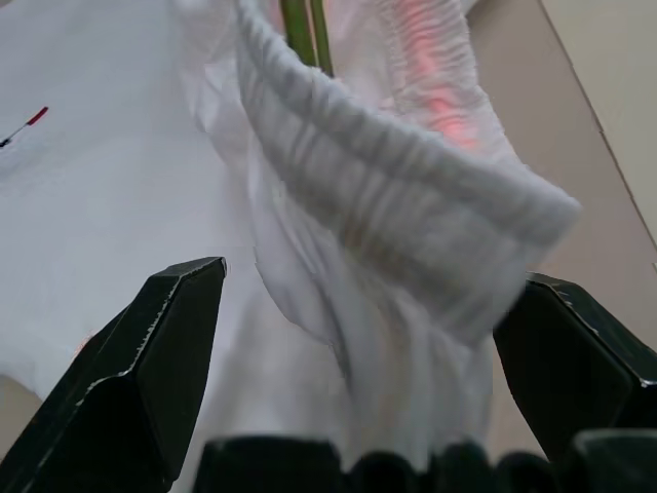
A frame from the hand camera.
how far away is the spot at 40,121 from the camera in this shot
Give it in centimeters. 24.4 cm
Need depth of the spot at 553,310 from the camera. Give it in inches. 2.8 in
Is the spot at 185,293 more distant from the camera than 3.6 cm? yep
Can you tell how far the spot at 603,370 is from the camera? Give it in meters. 0.061 m
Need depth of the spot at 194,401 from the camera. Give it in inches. 3.0 in
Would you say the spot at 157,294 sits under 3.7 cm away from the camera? nope
